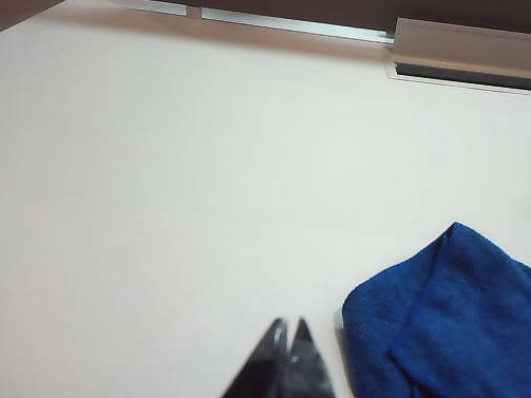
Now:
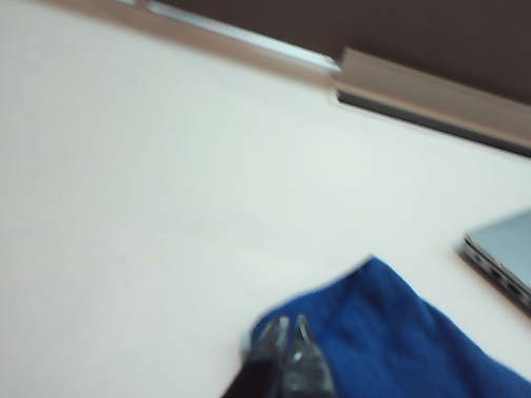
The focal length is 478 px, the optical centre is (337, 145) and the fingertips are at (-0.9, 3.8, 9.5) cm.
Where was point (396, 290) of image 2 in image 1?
[486, 255]
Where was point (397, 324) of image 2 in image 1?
[493, 289]
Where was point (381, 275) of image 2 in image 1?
[468, 240]
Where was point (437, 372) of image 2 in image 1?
out of view
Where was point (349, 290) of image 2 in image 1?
[436, 260]
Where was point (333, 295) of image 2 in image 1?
[419, 266]
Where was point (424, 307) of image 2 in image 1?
[520, 269]
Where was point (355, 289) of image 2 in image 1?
[442, 259]
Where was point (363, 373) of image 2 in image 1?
[463, 341]
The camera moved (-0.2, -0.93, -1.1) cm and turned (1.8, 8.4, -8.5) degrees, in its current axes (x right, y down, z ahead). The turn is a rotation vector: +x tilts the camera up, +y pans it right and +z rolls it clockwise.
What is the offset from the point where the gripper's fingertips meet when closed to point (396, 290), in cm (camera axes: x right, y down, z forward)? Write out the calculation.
Same point in image 1: (486, 255)
Lens distortion: small
Without the rotation = (486, 255) rotated by (-1.8, -8.4, 8.5) degrees = (395, 282)
Disparity in y = 282 - 290 = -8 px, too small to triangulate
Depth by eye ≈ 34.0 cm
Right of the camera = (x - centre x) · depth / focal length = (396 - 337) · 34.0 / 478 = 4.2 cm
Down from the camera = (y - centre y) · depth / focal length = (290 - 145) · 34.0 / 478 = 10.3 cm
Offset = (right, down, depth) - fingertips = (4.2, 10.3, 34.0) - (-0.9, 3.8, 9.5) = (5.1, 6.5, 24.5) cm
Between the fingers? no
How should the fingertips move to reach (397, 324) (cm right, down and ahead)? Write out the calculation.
Same point in image 1: (493, 289)
Lens distortion: small
Without the rotation = (493, 289) rotated by (-1.8, -8.4, 8.5) degrees = (397, 316)
Disparity in y = 316 - 324 = -8 px, too small to triangulate
Depth by eye ≈ 32.2 cm
Right of the camera = (x - centre x) · depth / focal length = (397 - 337) · 32.2 / 478 = 4.0 cm
Down from the camera = (y - centre y) · depth / focal length = (324 - 145) · 32.2 / 478 = 12.1 cm
Offset = (right, down, depth) - fingertips = (4.0, 12.1, 32.2) - (-0.9, 3.8, 9.5) = (4.9, 8.3, 22.7) cm
Between the fingers? no
